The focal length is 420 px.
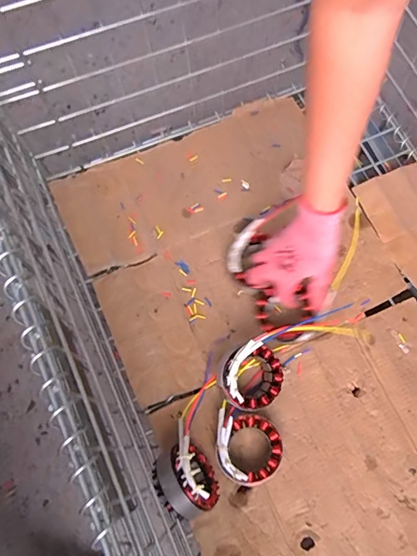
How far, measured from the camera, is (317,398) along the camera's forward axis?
1.827ft

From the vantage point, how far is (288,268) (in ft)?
1.70

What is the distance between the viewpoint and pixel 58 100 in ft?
2.05

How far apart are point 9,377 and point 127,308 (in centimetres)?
28.1

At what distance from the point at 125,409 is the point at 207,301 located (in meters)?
0.20

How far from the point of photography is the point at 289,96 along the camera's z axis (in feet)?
2.53

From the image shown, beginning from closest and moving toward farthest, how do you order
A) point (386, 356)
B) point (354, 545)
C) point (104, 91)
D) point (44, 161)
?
point (354, 545), point (386, 356), point (104, 91), point (44, 161)

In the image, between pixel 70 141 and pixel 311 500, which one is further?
pixel 70 141

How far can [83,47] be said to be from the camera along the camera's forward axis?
22.82 inches

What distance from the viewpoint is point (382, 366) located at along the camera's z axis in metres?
0.57

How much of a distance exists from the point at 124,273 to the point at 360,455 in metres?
0.43

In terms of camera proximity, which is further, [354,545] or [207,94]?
[207,94]

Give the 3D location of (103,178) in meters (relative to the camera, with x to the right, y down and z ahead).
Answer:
(-0.161, -0.150, 0.721)

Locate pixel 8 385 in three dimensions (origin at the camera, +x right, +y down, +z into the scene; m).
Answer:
(-0.336, 0.188, 0.734)

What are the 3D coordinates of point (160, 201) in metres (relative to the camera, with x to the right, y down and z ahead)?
(-0.072, -0.116, 0.705)

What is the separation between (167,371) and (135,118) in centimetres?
38.6

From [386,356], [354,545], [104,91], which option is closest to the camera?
[354,545]

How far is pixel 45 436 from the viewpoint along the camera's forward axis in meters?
0.69

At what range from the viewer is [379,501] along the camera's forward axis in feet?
1.62

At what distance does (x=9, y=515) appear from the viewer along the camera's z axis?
2.133 ft

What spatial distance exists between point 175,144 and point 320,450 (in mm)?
538

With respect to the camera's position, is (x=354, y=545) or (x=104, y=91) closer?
(x=354, y=545)

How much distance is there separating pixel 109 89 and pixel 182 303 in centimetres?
30.7
